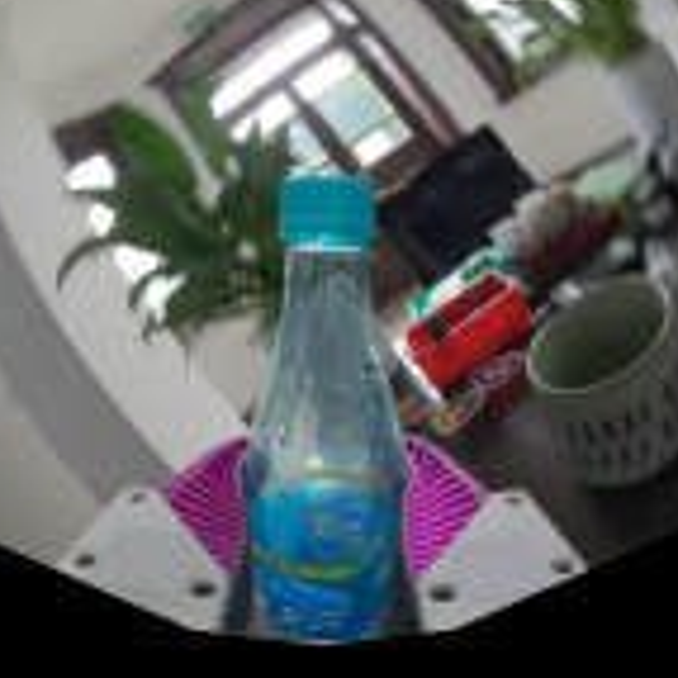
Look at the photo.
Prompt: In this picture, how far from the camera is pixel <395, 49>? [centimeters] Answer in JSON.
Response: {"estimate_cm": 269.2}

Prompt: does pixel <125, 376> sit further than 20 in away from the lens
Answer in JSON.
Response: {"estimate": true}

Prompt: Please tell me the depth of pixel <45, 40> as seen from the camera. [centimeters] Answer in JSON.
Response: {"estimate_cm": 174.8}

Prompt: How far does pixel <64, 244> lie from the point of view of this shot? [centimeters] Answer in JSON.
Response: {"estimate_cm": 103.3}

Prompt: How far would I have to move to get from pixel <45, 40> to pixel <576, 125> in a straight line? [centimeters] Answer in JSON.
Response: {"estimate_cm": 424.5}

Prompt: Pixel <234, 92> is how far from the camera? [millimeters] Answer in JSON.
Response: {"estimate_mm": 3213}

